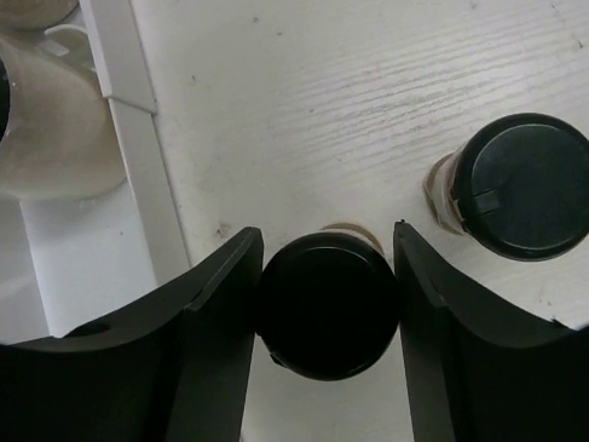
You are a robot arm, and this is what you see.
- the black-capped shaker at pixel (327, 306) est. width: 3.9cm
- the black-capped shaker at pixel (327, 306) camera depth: 12.7cm
